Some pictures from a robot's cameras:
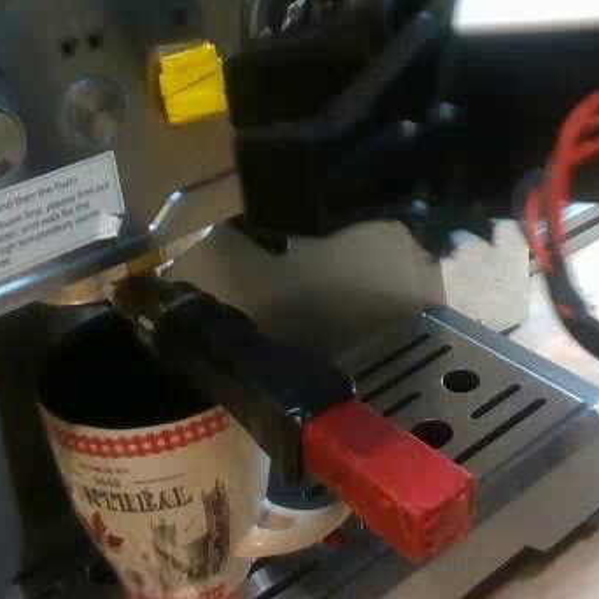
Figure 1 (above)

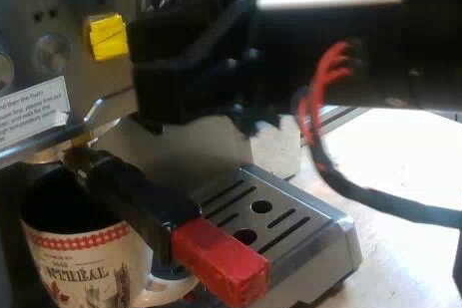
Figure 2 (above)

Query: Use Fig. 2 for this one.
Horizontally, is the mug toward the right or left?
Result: Left.
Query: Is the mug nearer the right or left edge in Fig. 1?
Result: Left.
